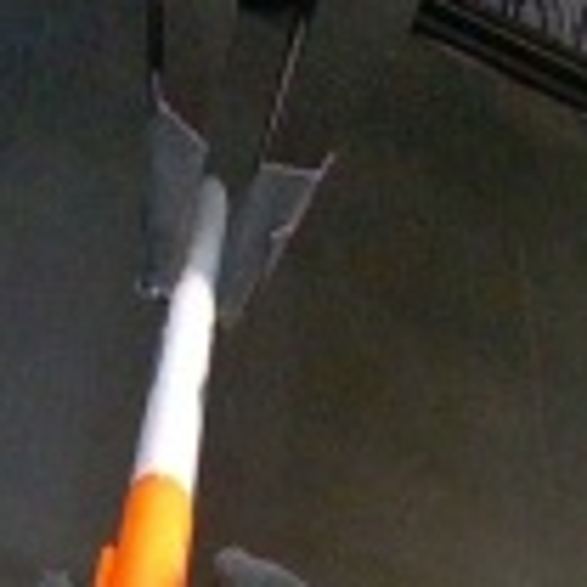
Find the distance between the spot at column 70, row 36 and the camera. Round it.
47 cm
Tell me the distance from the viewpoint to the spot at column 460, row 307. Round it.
49 cm
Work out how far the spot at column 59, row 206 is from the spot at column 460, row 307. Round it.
21 cm
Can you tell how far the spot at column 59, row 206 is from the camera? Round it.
40 cm
